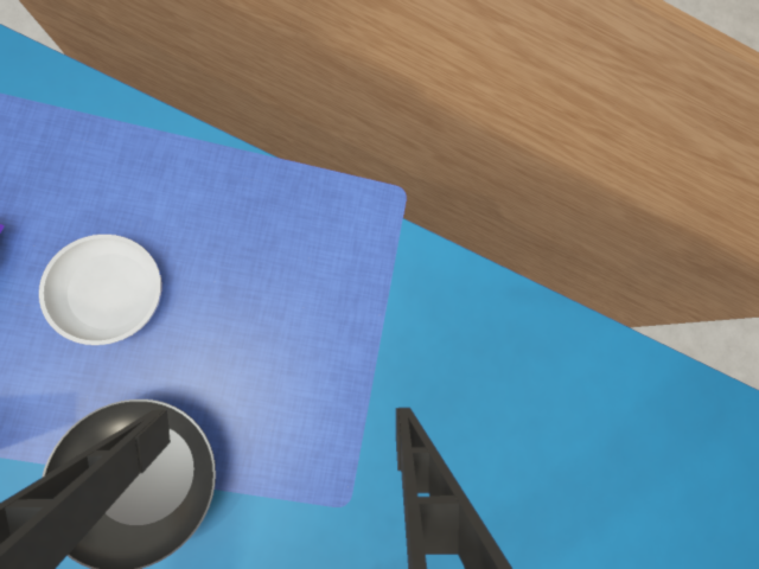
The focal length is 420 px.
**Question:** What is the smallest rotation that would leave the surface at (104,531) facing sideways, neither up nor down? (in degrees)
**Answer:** 54 degrees

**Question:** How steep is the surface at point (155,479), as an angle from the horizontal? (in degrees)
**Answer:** 0 degrees

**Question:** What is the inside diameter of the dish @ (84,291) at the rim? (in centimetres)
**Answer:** 11.7 cm

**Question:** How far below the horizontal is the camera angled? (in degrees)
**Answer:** 78 degrees

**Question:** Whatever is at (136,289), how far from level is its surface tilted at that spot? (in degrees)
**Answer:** 0 degrees

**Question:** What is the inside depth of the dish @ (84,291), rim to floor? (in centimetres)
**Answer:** 1.9 cm

